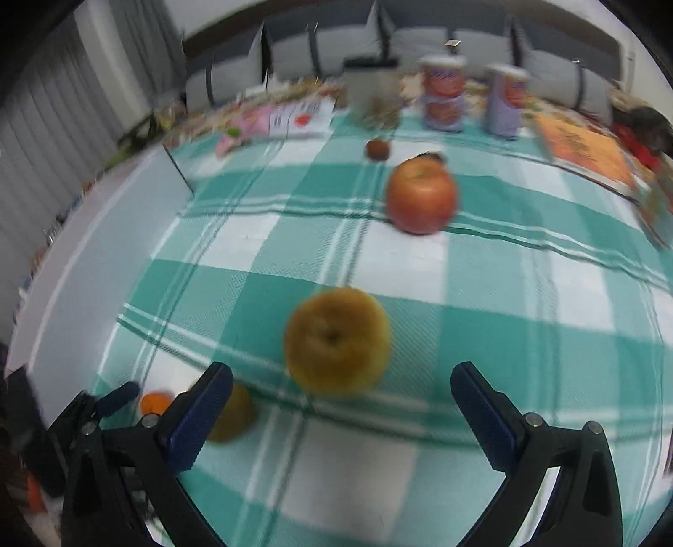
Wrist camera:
Between the surface at (326,132) and the surface at (392,261), how far is it? Roughly is fine.
28 centimetres
Can you tell how far the surface at (501,434) is from the camera? Roughly is fine.
6 centimetres
What's the z-distance of the surface at (534,156) from the camera? Roughly is fine.
26 centimetres
Which is at less depth: the surface at (462,245) or the surface at (326,132)?
the surface at (462,245)
Estimate how far from the lens the surface at (392,261) is. Roughly is fine.
21 centimetres
What's the camera depth reading for the surface at (241,175)? Roughly is fine.
34 centimetres
What distance is the surface at (391,301) from the camera at? Roughly is fine.
19 centimetres
